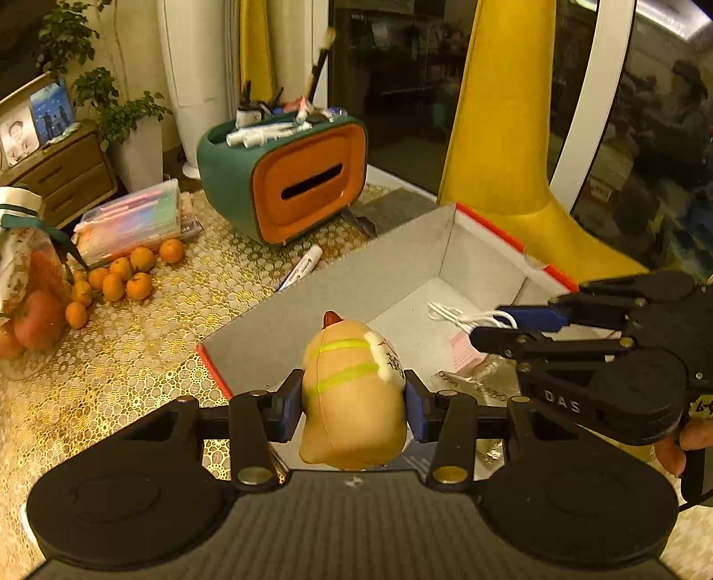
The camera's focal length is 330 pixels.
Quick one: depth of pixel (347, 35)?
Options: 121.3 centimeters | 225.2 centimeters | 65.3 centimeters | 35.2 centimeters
121.3 centimeters
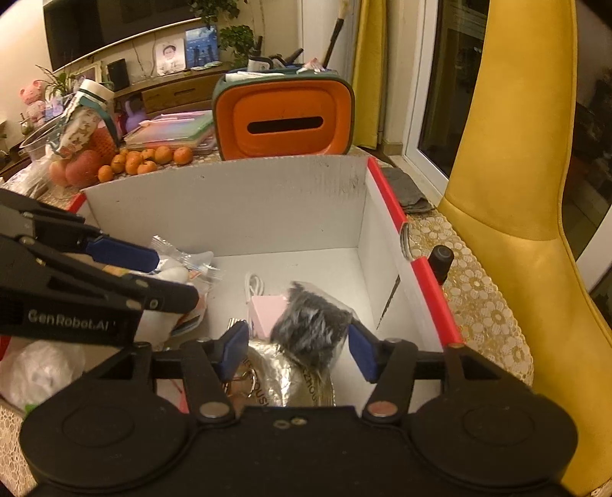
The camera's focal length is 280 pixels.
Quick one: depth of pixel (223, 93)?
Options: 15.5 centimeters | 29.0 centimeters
29.0 centimeters
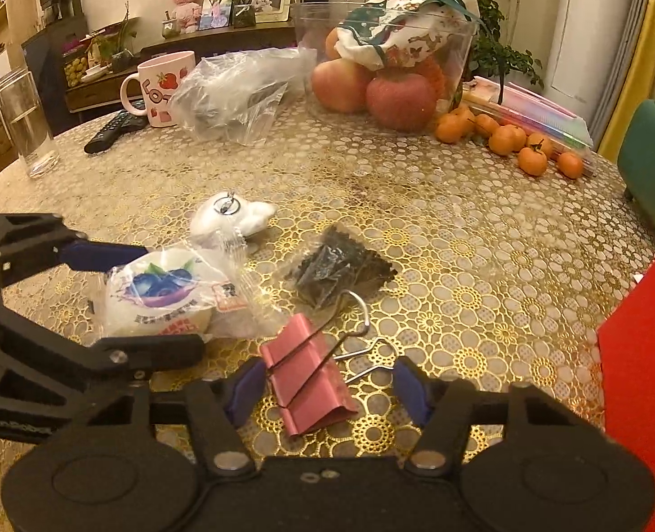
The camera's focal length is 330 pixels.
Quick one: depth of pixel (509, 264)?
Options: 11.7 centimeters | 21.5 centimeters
21.5 centimeters
